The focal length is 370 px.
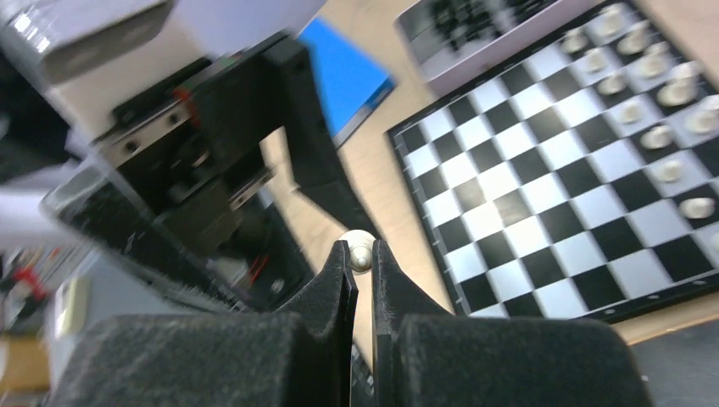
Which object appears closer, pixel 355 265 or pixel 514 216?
pixel 355 265

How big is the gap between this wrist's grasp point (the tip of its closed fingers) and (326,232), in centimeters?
33.7

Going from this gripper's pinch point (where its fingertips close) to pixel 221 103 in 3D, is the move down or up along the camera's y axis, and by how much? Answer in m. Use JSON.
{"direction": "up", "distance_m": 0.063}

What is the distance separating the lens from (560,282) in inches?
12.73

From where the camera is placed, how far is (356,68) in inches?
19.99

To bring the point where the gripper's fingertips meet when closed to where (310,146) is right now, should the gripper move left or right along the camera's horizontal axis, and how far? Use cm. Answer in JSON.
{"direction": "left", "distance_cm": 2.8}

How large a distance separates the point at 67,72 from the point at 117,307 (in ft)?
2.23

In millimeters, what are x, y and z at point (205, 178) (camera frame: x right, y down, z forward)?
(-81, -16, 185)

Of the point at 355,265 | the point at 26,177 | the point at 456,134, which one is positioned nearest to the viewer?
the point at 355,265

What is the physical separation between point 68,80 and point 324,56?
0.47 meters

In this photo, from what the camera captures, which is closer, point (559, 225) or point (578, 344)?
point (578, 344)

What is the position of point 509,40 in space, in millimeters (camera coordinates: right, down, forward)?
(149, -176, 380)

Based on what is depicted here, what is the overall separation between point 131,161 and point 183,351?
0.15m

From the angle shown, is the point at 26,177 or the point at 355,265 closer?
the point at 355,265

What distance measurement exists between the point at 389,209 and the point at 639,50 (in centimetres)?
28.9

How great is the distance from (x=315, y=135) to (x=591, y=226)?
26.5 centimetres

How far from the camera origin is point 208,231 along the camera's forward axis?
0.662 feet

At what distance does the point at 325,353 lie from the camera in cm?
4.6

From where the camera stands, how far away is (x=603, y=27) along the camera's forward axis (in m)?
0.35

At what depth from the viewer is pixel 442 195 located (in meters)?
0.40

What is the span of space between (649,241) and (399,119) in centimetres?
29.1

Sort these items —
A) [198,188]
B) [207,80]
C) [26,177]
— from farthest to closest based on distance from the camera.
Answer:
[26,177] → [198,188] → [207,80]

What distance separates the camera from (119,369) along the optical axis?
0.101ft

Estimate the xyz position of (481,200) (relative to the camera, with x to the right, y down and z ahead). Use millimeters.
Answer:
(117, -9, 376)

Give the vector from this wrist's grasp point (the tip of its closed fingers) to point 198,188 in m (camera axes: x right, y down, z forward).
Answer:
(-0.082, -0.026, 0.033)

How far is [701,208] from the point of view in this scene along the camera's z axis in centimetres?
28.7

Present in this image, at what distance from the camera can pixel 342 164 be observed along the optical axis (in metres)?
0.20
